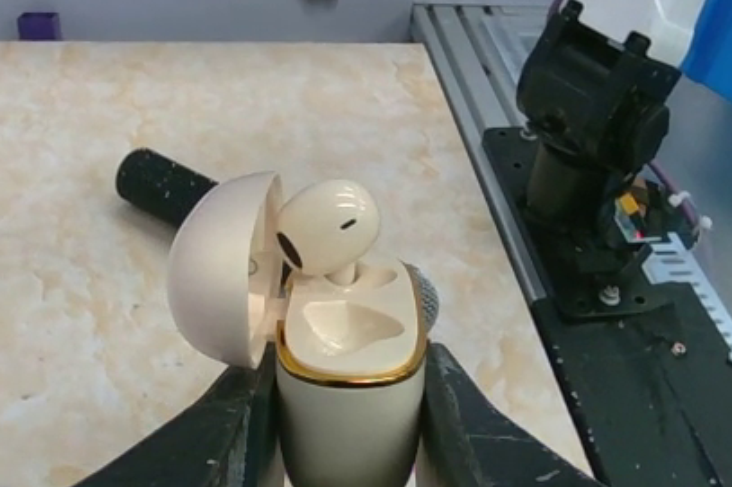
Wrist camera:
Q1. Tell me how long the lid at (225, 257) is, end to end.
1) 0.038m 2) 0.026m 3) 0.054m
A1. 2) 0.026m

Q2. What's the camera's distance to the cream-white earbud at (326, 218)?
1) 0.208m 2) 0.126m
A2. 2) 0.126m

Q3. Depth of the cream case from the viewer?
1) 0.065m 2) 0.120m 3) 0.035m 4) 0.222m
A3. 2) 0.120m

